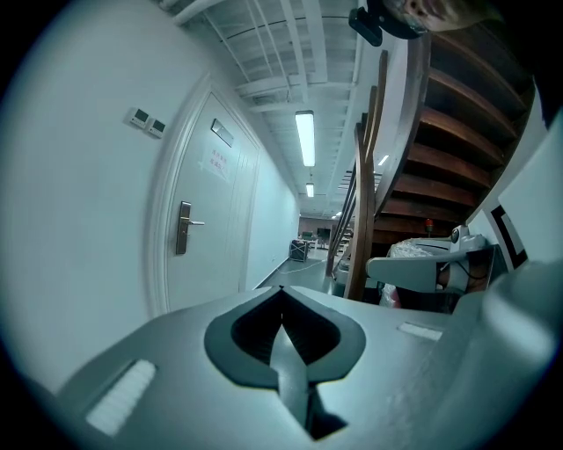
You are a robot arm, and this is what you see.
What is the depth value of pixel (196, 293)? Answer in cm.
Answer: 83.7
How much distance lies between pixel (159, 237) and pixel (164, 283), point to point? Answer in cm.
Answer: 27.5
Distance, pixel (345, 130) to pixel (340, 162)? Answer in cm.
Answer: 74.0
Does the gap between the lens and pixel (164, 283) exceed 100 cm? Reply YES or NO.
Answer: NO.
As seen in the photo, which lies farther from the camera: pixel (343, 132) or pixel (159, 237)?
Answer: pixel (343, 132)
